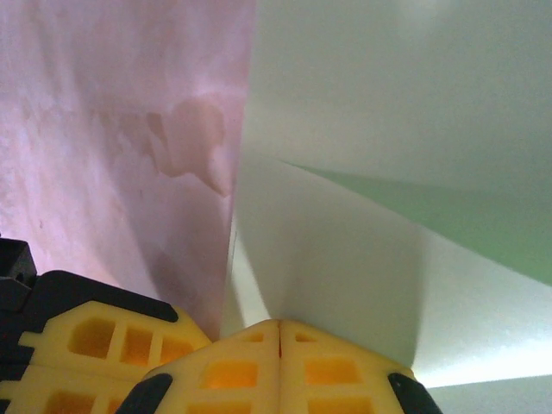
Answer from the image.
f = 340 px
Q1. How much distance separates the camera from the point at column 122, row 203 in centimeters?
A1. 14.1 centimeters

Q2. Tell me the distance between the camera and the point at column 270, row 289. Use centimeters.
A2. 9.5 centimeters

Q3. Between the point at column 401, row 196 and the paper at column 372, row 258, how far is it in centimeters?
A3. 1.5 centimeters

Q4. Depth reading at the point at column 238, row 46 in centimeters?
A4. 9.0 centimeters

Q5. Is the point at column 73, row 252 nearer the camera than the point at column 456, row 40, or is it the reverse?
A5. the point at column 456, row 40

